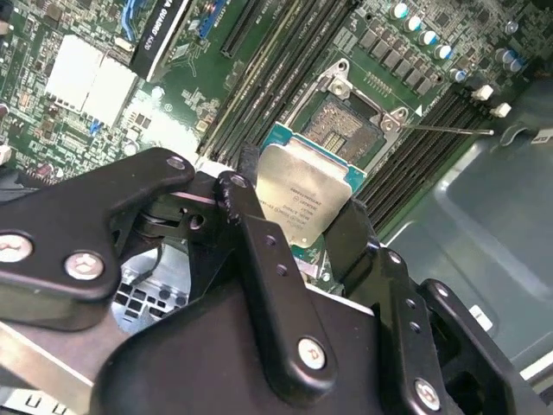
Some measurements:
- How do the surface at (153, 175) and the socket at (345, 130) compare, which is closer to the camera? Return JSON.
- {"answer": "surface at (153, 175)"}
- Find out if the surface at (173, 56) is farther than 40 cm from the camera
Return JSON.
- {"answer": false}
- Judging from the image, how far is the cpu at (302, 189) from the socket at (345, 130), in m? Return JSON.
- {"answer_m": 0.120}
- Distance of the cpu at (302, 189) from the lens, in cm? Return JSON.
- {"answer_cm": 14.3}
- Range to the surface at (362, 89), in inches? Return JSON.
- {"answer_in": 9.3}
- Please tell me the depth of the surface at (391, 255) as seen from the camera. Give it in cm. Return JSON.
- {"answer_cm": 12.2}
